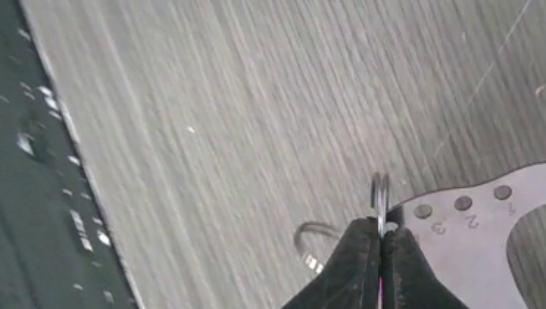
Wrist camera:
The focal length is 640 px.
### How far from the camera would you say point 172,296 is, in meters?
0.261

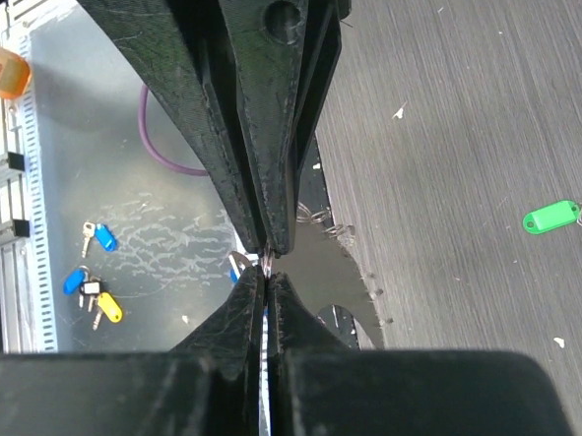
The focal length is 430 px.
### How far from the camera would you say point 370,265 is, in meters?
0.479

